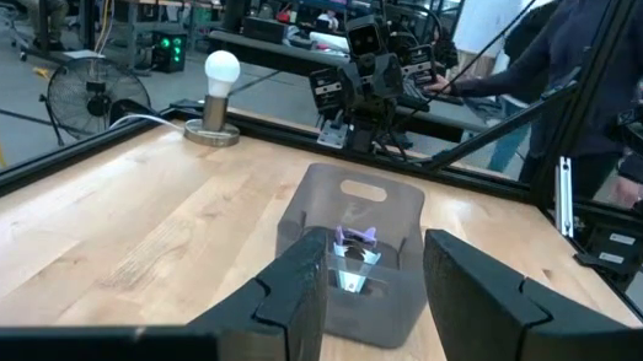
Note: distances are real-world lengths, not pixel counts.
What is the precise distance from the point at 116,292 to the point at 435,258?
1.050 feet

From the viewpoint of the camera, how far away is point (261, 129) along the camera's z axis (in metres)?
0.781

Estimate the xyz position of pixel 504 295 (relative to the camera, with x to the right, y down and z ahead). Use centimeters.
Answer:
(3.1, 2.0, 6.7)

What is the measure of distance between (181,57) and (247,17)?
428.5 centimetres

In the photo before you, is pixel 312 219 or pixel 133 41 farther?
pixel 133 41

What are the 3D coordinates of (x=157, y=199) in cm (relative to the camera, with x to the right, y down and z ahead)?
(-19.6, 2.3, 48.7)

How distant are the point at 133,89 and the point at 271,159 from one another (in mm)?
2109

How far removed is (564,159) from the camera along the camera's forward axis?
0.710m

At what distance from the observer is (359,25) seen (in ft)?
1.842

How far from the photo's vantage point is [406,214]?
0.477 metres

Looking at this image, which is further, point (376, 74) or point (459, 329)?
point (376, 74)

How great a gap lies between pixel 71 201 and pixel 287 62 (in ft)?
2.386

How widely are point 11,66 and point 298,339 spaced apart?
475.5 centimetres

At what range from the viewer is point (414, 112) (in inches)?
39.68

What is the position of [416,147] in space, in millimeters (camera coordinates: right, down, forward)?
(245, -84, 1016)

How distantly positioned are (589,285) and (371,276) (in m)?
0.382

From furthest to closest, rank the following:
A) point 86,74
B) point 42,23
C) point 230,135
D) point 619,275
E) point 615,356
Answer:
point 42,23, point 86,74, point 619,275, point 230,135, point 615,356

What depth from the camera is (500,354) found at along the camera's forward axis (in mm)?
66

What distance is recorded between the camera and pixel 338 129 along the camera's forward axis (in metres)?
0.872

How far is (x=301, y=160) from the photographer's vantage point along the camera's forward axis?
71.1 cm

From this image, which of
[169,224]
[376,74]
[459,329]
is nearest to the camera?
[459,329]

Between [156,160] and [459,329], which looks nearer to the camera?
[459,329]

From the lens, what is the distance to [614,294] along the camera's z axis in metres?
0.497
